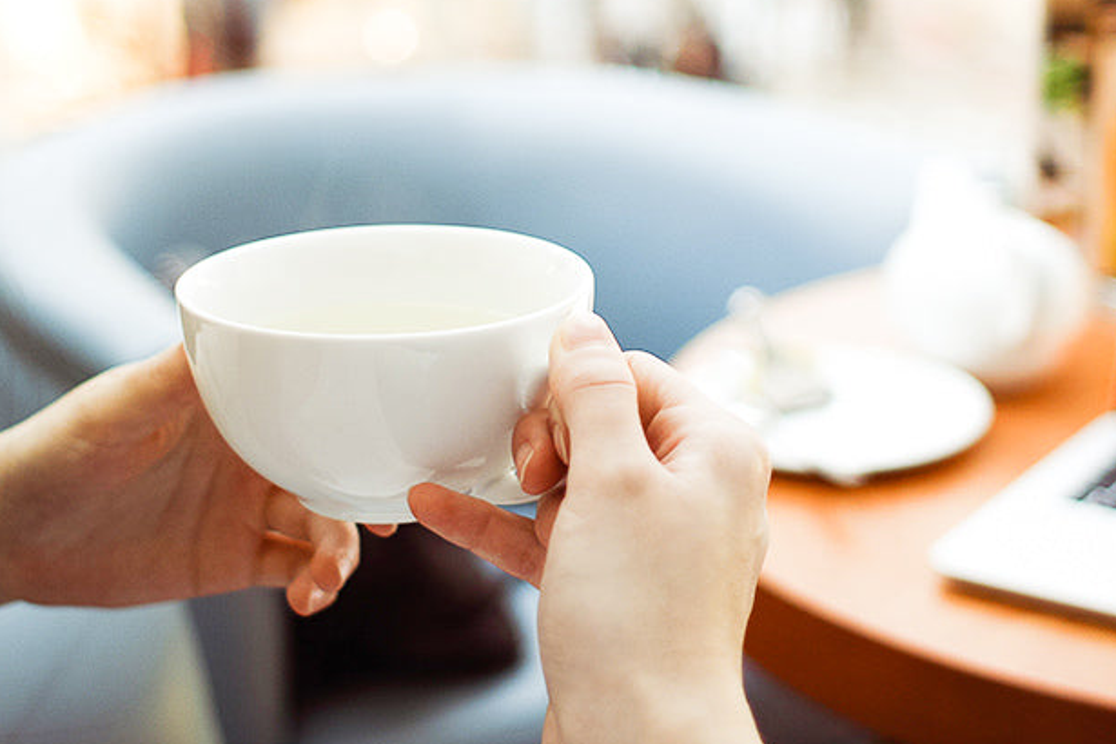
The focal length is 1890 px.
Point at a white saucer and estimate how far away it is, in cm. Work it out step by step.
Position in the image: (861, 411)
Edge pixels: (690, 374), (991, 418)
Apparent size = sqrt((991 - 690)^2 + (418 - 374)^2) = 304 px
Real size: about 13.7 cm
Depth = focal length * real size / apparent size = 1890 * 13.7 / 304 = 85.2 cm
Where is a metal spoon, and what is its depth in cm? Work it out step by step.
Position in the image: (777, 360)
Edge pixels: (735, 289), (808, 409)
Apparent size = sqrt((808 - 735)^2 + (409 - 289)^2) = 140 px
Real size: about 6.4 cm
Depth = focal length * real size / apparent size = 1890 * 6.4 / 140 = 86.4 cm
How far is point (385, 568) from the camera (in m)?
0.920
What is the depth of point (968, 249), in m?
0.893
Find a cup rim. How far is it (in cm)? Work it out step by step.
Position in the image: (383, 336)
Edge pixels: (173, 289), (590, 278)
Apparent size = sqrt((590 - 173)^2 + (289 - 278)^2) = 417 px
Real size: about 12.2 cm
Depth = focal length * real size / apparent size = 1890 * 12.2 / 417 = 55.3 cm
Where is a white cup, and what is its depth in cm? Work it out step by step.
Position in the image: (380, 356)
Edge pixels: (195, 374), (590, 305)
Apparent size = sqrt((590 - 195)^2 + (374 - 305)^2) = 401 px
Real size: about 11.6 cm
Depth = focal length * real size / apparent size = 1890 * 11.6 / 401 = 54.7 cm
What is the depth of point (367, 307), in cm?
59.1
